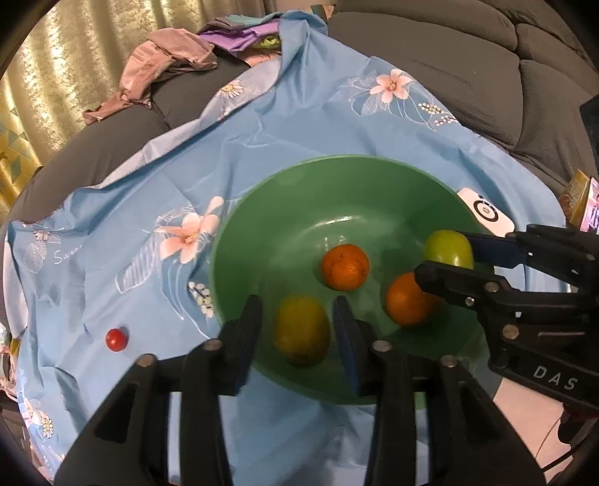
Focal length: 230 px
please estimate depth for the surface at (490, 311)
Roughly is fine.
65 mm
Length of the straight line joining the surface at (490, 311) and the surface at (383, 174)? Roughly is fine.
168 mm
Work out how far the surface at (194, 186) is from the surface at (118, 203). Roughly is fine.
230 mm
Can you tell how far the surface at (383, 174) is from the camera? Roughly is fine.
204 mm
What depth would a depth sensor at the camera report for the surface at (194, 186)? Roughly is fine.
339 mm
